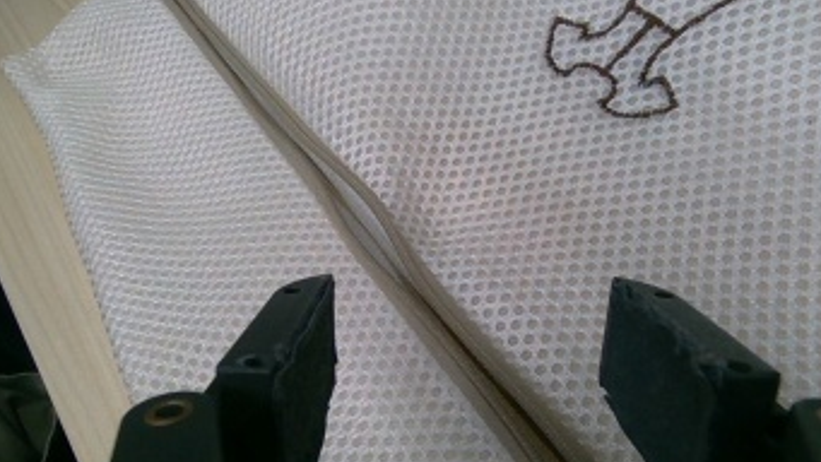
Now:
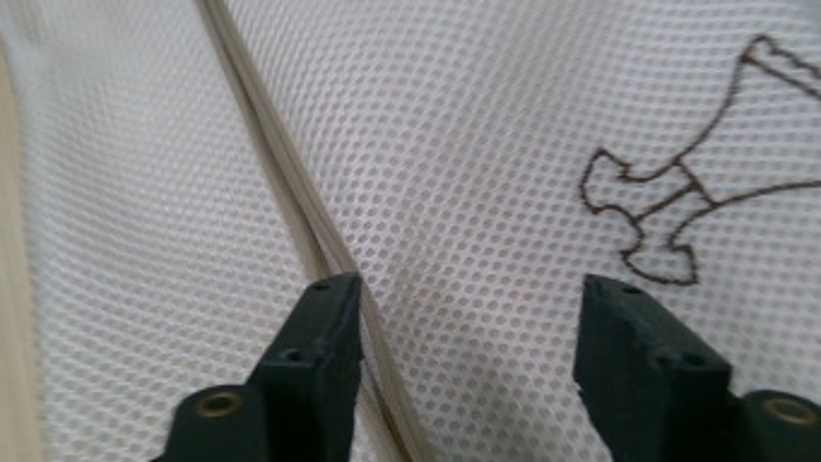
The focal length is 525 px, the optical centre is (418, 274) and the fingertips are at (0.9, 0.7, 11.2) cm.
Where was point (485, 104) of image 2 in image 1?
[438, 7]
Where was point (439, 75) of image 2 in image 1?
out of view
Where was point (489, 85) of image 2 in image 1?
out of view
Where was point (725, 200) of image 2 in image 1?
[685, 25]
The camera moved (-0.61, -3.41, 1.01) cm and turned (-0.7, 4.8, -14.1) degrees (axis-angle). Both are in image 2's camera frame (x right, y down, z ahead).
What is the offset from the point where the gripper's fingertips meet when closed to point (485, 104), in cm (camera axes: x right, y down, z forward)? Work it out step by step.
Match in image 1: (438, 7)
Lens distortion: small
Without the rotation = (438, 7) rotated by (0.7, -4.8, 14.1) degrees = (460, 8)
Parallax in y = 8 - 104 = -96 px
Pixels from centre = 8 - 274 = -266 px
Depth = (focal length · move down - pixels from centre · move ahead) / parallax = (525 · (-3.41) - (-266) · 1.01) / (-96) = (-1790.25 - (-268.66)) / (-96) = -1521.59 / (-96) = 15.8 cm
Right of the camera = (x - centre x) · depth / focal length = (485 - 418) · 15.8 / 525 = 2.0 cm
Down from the camera = (y - centre y) · depth / focal length = (104 - 274) · 15.8 / 525 = -5.1 cm
Offset = (right, down, depth) - fingertips = (2.0, -5.1, 15.8) - (0.9, 0.7, 11.2) = (1.1, -5.8, 4.6) cm
Would the fingertips close on that exact spot? no
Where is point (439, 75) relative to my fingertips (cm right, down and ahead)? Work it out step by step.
Match in image 1: out of view, so can't triangulate
Estimated depth ≈ 16.6 cm
Right of the camera = (x - centre x) · depth / focal length = (439 - 418) · 16.6 / 525 = 0.7 cm
Down from the camera = (y - centre y) · depth / focal length = (75 - 274) · 16.6 / 525 = -6.3 cm
Offset = (right, down, depth) - fingertips = (0.7, -6.3, 16.6) - (0.9, 0.7, 11.2) = (-0.2, -7.0, 5.4) cm
Would the fingertips close on that exact spot? no
